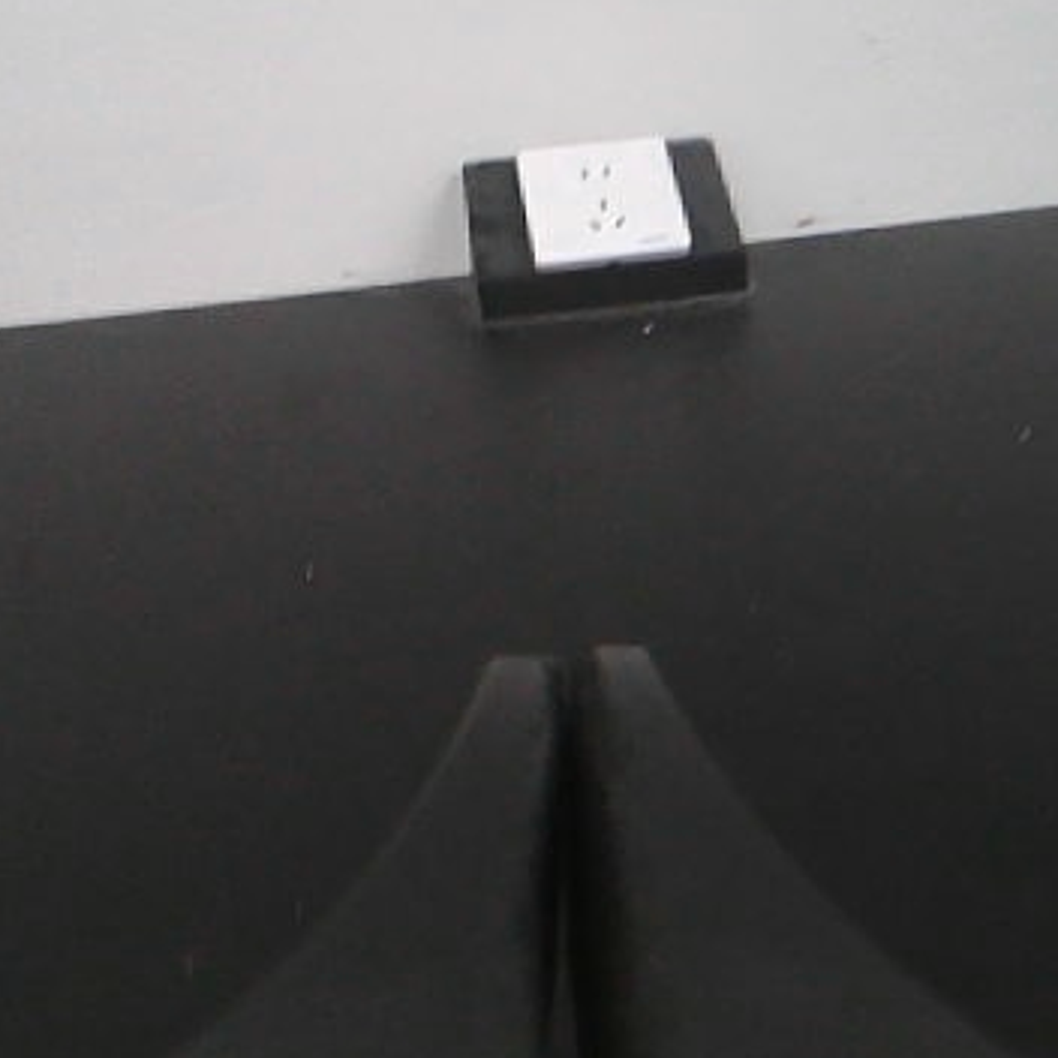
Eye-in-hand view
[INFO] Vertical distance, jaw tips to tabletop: 20.1 cm.
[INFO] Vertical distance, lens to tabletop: 27.5 cm.
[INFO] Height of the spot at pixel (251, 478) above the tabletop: 0.0 cm.
